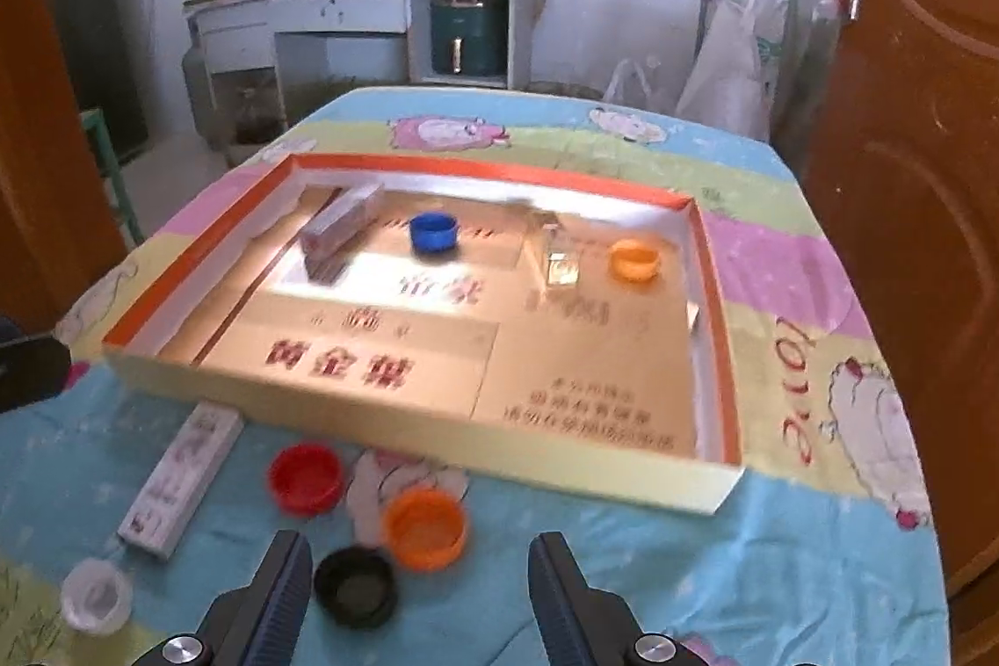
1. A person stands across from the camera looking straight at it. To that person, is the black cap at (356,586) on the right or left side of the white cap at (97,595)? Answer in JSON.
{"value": "left"}
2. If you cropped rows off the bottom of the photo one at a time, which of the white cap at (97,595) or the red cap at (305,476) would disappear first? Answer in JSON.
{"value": "the white cap"}
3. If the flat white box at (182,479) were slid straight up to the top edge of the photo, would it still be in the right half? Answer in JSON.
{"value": "no"}
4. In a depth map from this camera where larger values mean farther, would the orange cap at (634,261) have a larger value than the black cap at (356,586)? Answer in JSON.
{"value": "yes"}
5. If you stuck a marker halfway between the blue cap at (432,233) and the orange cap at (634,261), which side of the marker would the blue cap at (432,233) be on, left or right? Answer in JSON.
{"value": "left"}
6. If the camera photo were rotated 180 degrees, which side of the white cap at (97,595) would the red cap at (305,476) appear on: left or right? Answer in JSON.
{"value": "left"}
